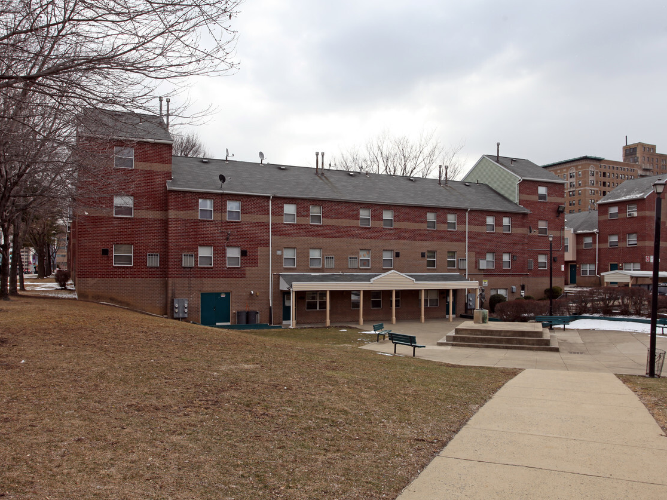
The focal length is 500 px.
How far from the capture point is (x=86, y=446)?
578 cm

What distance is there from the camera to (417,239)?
35.2 meters

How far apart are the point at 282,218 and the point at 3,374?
2345 cm

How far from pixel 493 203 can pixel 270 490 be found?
3611 cm

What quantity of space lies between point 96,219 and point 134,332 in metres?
16.6

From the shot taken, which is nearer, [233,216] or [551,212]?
[233,216]

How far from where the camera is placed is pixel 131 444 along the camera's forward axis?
596cm

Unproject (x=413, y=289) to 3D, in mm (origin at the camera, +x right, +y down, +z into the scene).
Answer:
(5325, 2614, 32847)

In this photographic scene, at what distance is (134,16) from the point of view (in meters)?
7.79

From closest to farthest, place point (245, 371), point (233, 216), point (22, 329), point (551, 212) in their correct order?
1. point (245, 371)
2. point (22, 329)
3. point (233, 216)
4. point (551, 212)

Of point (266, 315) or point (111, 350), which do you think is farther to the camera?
point (266, 315)

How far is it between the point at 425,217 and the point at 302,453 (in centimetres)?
3041

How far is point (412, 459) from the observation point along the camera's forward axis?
643 centimetres

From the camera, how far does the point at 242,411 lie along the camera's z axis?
757cm

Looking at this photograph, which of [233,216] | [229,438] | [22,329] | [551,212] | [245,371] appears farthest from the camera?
[551,212]

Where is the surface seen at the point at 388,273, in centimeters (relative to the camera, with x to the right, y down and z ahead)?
(350, 153, 3171)

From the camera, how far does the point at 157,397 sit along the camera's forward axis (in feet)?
25.4

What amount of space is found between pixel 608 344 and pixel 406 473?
17.7m

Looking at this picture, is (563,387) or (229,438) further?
(563,387)

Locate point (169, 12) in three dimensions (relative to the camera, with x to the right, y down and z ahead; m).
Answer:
(-2.62, -3.79, 7.90)

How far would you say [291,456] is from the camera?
6.16 meters

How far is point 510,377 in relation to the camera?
42.5 ft

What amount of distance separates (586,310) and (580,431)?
23549mm
